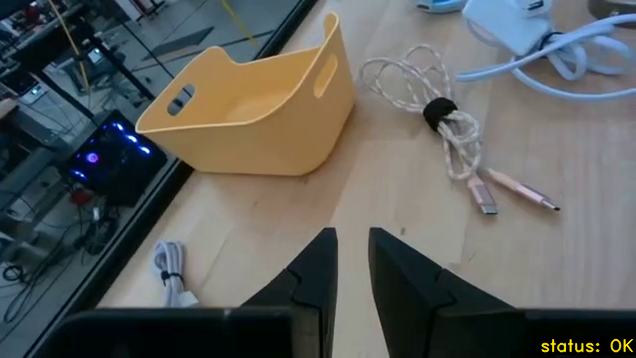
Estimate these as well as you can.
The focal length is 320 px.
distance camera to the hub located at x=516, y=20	0.235 meters
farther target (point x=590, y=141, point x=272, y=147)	point x=272, y=147
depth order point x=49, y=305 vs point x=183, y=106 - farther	point x=49, y=305
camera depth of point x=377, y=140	0.281 meters
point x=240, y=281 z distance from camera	0.252 meters
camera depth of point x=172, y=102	0.366 meters
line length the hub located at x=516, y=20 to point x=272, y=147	0.207 meters
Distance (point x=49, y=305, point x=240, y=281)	2.115 meters
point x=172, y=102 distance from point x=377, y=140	0.241 meters
